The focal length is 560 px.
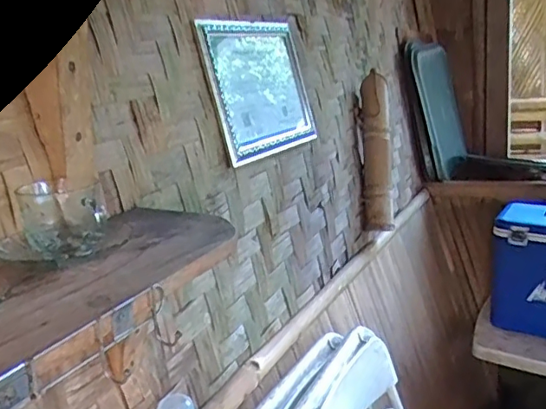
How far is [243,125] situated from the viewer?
3.394ft

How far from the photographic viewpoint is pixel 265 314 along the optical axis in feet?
3.425

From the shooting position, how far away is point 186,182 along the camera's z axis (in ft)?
2.909

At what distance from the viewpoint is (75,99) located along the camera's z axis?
25.38 inches

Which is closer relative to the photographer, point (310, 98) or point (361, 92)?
point (310, 98)

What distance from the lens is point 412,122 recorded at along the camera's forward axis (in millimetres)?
1969

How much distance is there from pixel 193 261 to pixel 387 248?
3.450 ft

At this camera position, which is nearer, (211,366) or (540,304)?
(211,366)

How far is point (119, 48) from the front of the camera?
2.624 feet

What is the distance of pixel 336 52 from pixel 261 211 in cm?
64.8

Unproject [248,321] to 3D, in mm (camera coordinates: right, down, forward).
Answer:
(-44, 209, 994)

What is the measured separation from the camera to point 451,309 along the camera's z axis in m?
1.935

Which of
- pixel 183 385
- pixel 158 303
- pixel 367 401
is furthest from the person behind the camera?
pixel 367 401

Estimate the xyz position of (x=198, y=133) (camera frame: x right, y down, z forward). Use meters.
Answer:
(-0.123, -0.119, 0.929)

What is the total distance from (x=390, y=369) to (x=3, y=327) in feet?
2.936

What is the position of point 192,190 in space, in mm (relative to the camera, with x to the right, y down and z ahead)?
(-129, -23, 898)

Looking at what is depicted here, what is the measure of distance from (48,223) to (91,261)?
57 mm

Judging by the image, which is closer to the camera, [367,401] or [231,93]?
[231,93]

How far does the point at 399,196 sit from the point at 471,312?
56.3cm

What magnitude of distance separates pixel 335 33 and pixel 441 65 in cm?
73.1

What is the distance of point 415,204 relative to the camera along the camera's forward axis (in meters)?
1.887

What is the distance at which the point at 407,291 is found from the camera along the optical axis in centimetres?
166.5

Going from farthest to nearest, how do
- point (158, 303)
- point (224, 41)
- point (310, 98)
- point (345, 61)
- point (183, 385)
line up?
point (345, 61) → point (310, 98) → point (224, 41) → point (183, 385) → point (158, 303)
